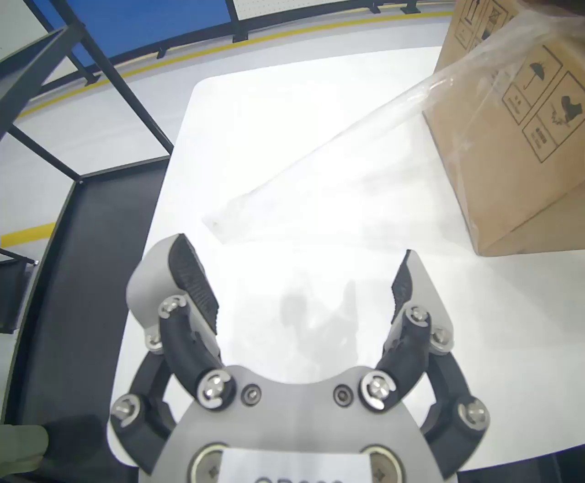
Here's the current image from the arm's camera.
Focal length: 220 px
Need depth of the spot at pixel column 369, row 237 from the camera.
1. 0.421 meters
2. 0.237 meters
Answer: 2
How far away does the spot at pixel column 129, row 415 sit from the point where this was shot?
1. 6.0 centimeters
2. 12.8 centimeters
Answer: 1
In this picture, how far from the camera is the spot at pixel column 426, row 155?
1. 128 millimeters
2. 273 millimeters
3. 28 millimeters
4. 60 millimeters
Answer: 2
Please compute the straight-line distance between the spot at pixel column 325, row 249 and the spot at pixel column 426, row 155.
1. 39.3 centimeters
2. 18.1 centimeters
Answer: 2
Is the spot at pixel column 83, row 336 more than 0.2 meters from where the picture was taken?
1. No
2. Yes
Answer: 2
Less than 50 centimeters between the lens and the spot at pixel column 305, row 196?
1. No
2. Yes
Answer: 2
